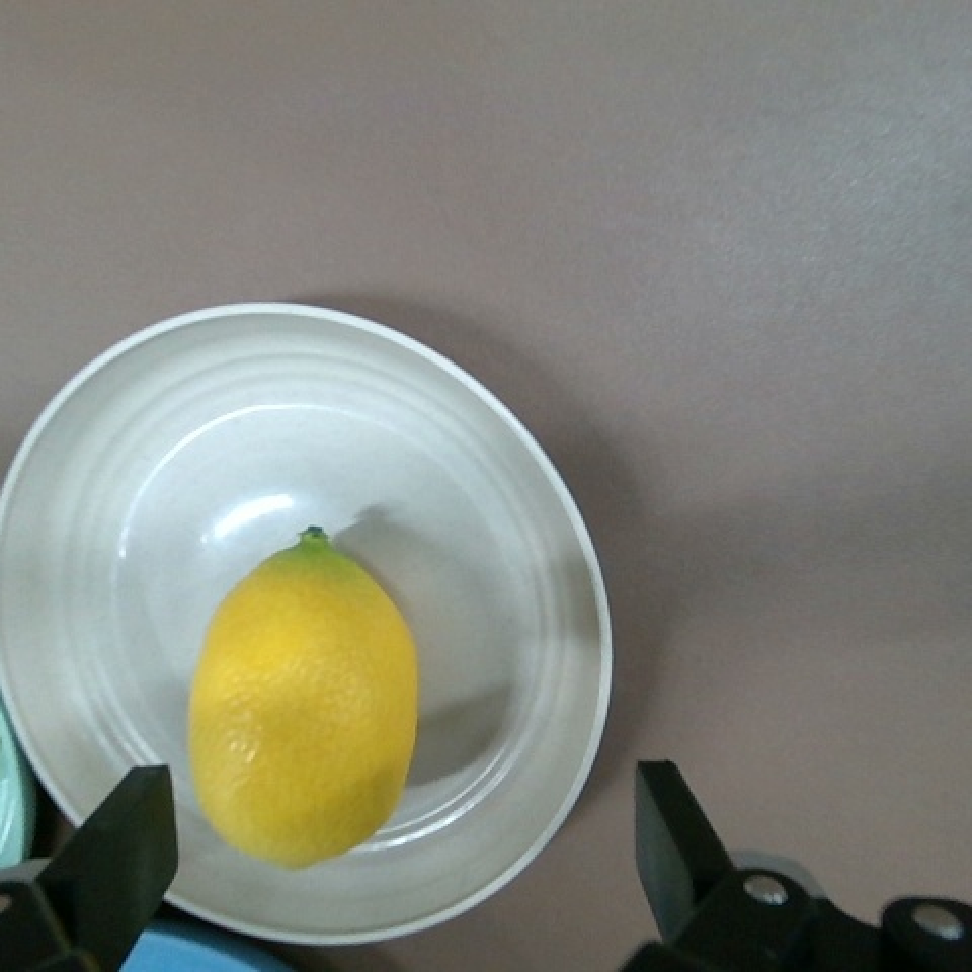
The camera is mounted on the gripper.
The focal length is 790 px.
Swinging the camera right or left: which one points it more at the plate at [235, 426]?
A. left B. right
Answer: A.
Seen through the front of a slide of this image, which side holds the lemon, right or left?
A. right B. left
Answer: B.
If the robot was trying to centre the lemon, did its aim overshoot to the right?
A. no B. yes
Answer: B.
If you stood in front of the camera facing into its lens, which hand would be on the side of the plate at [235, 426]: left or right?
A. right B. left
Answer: A.
